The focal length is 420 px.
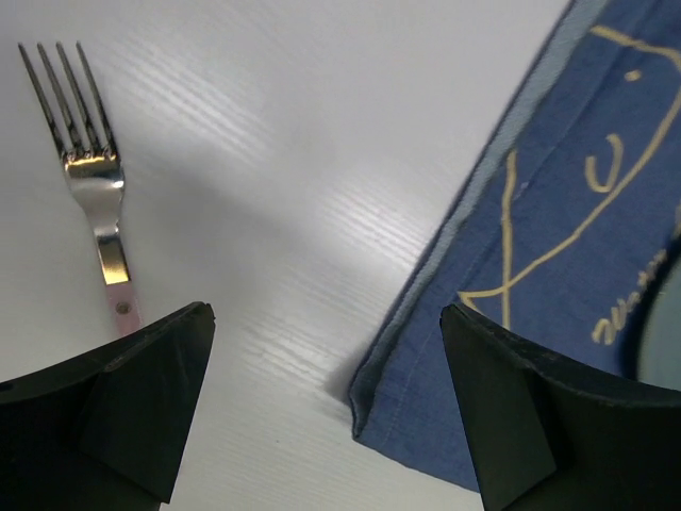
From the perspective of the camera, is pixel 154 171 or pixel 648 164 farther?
pixel 648 164

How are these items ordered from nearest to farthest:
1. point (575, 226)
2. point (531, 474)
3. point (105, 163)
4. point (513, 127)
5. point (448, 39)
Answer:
point (531, 474)
point (105, 163)
point (448, 39)
point (513, 127)
point (575, 226)

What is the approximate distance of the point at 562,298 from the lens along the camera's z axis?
283 mm

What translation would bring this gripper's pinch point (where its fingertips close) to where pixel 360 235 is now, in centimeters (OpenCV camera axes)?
(1.5, -3.1, 8.3)

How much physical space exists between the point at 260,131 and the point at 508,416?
0.167 m

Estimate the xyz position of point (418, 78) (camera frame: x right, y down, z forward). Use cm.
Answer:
(4.0, -9.8, 22.2)

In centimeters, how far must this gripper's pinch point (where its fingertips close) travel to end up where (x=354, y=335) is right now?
10.1

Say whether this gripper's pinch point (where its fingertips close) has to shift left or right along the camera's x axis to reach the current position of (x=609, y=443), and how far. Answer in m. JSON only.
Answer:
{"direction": "right", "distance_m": 0.043}

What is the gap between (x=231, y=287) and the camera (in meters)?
0.217

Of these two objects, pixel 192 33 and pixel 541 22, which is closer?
pixel 192 33

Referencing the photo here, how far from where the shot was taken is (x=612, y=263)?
289mm

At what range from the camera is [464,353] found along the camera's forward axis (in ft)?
0.410

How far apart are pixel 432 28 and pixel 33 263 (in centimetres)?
22.7

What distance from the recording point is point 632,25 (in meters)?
0.250

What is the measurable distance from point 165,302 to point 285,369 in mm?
75

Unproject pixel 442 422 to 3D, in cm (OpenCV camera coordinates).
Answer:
(6.4, 10.4, 27.0)

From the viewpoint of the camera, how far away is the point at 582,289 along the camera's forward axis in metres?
0.286

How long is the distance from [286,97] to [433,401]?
0.199m

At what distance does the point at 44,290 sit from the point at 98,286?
0.022 metres

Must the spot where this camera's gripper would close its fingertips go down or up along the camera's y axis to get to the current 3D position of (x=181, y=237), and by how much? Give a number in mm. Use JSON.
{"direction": "up", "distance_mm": 28}

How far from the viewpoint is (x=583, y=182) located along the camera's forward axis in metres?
0.263

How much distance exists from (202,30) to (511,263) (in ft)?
0.698

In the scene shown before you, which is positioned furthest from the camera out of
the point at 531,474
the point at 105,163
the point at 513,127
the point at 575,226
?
the point at 575,226

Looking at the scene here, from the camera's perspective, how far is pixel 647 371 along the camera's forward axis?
31.7 cm

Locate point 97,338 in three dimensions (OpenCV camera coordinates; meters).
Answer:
(-0.120, 0.037, 0.201)

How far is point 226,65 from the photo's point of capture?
0.192m

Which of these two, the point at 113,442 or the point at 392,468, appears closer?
the point at 113,442
